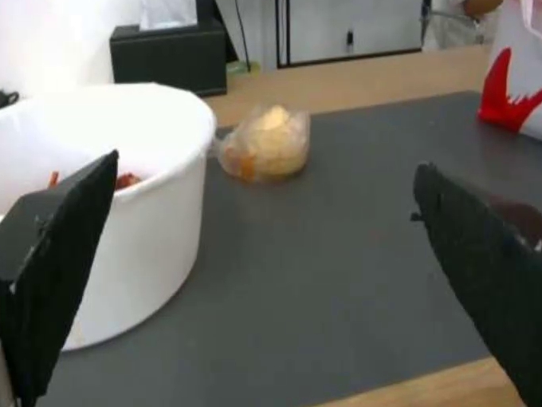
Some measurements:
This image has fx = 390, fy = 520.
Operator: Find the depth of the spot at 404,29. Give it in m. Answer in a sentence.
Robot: In this image, the depth of the spot at 404,29 is roughly 3.55 metres.
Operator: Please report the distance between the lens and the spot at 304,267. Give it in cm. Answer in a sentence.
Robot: The spot at 304,267 has a depth from the camera of 33 centimetres.
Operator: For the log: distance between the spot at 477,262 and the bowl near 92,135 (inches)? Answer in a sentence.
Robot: A string stretched from the spot at 477,262 to the bowl near 92,135 would measure 15 inches.
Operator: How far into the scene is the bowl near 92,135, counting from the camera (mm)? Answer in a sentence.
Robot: Measured from the camera, the bowl near 92,135 is 390 millimetres away.
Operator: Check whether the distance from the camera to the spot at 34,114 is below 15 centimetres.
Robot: No
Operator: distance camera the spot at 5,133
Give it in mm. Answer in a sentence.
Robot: Looking through the camera, the spot at 5,133 is about 341 millimetres away.
